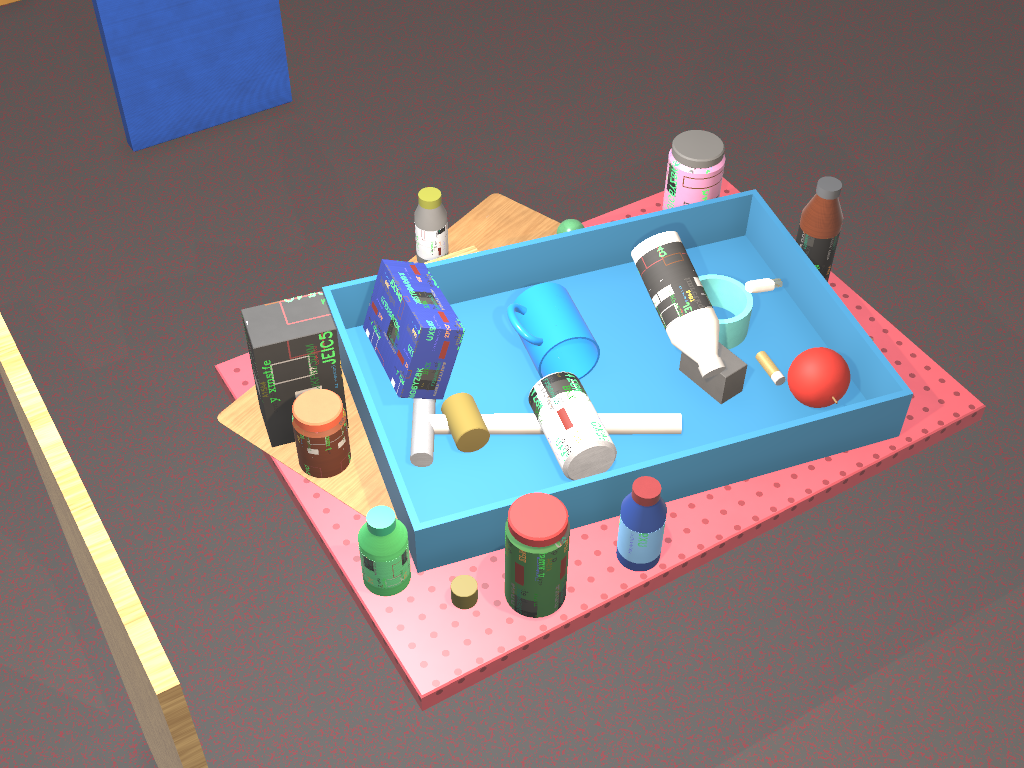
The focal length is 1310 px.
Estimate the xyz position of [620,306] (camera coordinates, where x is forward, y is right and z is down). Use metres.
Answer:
(1.714, 0.142, -0.101)

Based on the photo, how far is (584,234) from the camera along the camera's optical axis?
170.8cm

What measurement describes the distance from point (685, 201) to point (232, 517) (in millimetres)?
1120

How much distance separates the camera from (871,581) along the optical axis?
7.681 ft

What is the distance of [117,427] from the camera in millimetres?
2579

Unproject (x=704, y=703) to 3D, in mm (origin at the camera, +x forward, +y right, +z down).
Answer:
(2171, 319, 529)

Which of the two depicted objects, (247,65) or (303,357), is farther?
(247,65)

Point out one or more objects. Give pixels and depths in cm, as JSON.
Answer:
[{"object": "box", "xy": [291, 357], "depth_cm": 145.5}]

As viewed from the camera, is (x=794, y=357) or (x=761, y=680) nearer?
(x=794, y=357)

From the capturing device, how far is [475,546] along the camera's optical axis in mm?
1427

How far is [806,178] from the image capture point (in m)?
3.143

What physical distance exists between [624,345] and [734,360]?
0.500 ft

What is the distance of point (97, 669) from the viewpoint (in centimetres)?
220.6

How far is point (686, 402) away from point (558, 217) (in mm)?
1498

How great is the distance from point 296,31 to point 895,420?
2493 mm

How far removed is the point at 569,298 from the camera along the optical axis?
1625mm

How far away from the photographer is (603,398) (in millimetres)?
1601

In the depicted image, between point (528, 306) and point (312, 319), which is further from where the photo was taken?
point (528, 306)
